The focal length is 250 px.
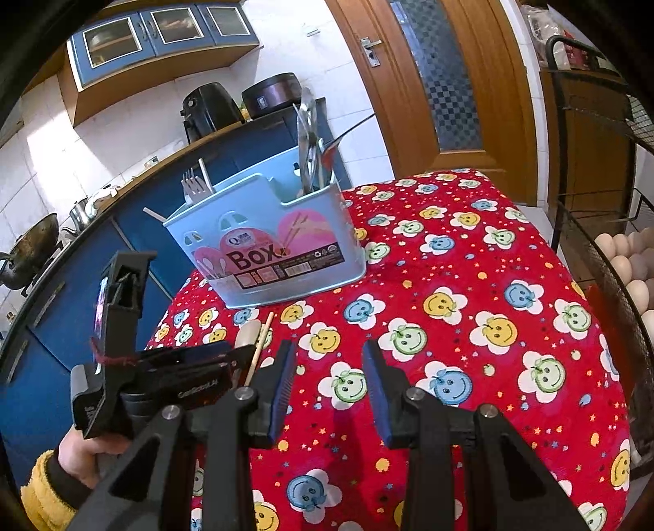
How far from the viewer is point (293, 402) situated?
0.597 feet

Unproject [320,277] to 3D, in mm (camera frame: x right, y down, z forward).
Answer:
(-8, -7, 263)

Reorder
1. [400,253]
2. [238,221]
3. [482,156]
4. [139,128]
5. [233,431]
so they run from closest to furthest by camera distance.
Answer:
[233,431] < [238,221] < [400,253] < [139,128] < [482,156]

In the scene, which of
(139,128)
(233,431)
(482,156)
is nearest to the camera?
(233,431)

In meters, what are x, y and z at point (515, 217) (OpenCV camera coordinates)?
(0.227, -0.080, 0.233)

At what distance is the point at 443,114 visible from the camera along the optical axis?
3.169 ft

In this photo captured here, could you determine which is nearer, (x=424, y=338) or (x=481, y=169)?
(x=424, y=338)

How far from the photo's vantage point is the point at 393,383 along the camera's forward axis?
90mm

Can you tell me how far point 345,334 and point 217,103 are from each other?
1165mm

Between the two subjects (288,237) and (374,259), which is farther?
(374,259)

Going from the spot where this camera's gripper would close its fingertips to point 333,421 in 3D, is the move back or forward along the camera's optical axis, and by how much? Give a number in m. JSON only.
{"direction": "forward", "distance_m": 0.030}

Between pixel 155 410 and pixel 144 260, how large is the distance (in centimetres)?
9.4

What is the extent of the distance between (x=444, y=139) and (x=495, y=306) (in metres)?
1.287

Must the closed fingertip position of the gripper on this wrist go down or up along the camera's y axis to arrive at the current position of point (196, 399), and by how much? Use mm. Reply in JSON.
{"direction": "down", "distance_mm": 40}

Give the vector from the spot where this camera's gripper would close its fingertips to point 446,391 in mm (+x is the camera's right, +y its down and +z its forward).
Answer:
(79, 36, 15)

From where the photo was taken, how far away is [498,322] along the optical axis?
0.530 ft

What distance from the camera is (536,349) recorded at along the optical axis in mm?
130

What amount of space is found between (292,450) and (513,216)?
0.332m

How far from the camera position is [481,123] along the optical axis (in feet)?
2.934

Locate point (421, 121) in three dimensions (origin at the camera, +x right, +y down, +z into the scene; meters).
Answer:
(0.489, -0.849, 1.048)

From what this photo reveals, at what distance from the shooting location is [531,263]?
0.181m

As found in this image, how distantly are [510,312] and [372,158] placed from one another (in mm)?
1433

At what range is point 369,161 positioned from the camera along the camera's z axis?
4.529 ft

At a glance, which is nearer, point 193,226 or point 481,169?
point 193,226

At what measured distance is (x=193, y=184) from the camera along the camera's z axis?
0.211 metres

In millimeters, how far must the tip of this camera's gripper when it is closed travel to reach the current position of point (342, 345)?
83

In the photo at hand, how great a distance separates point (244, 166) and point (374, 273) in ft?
2.626
